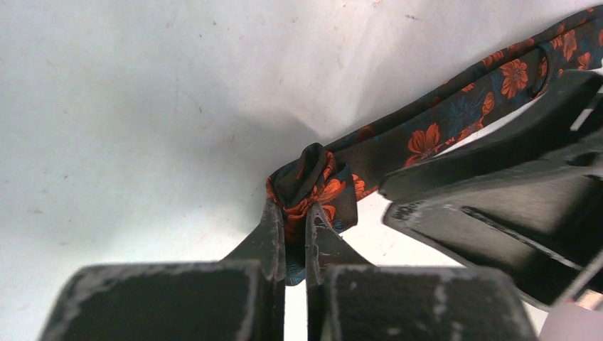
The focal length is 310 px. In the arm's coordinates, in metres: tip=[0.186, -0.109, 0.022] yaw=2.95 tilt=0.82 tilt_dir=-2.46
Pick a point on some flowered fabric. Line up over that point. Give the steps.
Flowered fabric: pixel (335, 173)
Where the gripper would land: (276, 194)
Error right in the picture: about 0.020 m
Error up in the picture: about 0.015 m
Picture right, in the arm's axes = (cos(yaw), sin(yaw)) = (cos(2.95), sin(2.95)) = (-0.982, 0.190)
Picture up, in the arm's axes = (-sin(yaw), cos(yaw)) = (-0.190, -0.982)
Move = error right * picture right + error up * picture up = 0.020 * (-0.982, 0.190) + 0.015 * (-0.190, -0.982) = (-0.022, -0.011) m
New position = tip + move = (0.186, -0.109) + (-0.022, -0.011) = (0.164, -0.120) m
Length of the move = sqrt((-0.022)^2 + (-0.011)^2) = 0.025 m
Lined up before the move (within 0.02 m)? 0.025 >= 0.02, so no
